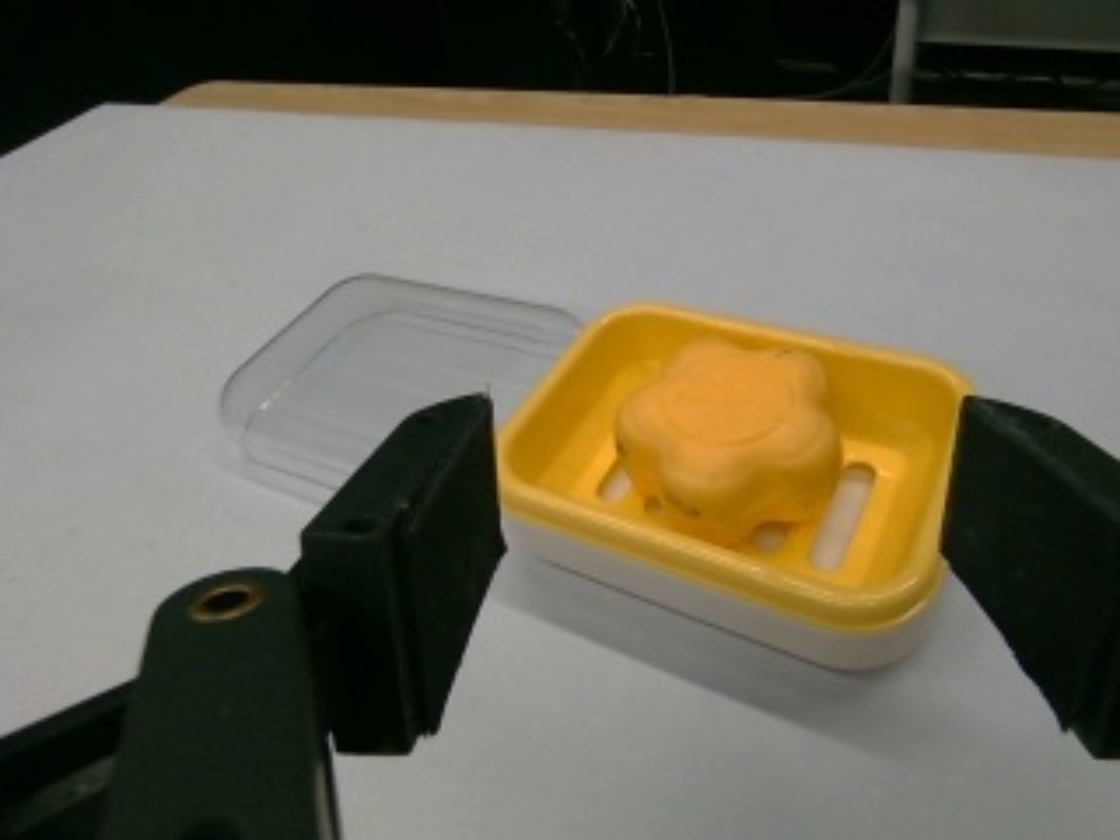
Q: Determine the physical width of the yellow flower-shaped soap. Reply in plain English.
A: It measures about 0.057 m.
